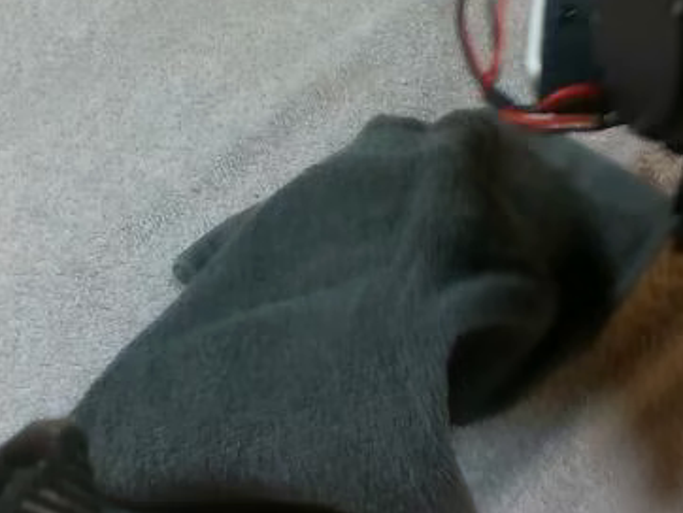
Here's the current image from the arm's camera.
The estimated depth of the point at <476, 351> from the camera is 404 millimeters.
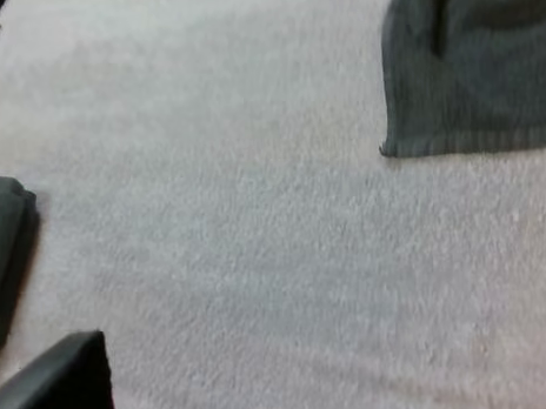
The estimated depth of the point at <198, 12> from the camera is 700 millimeters.
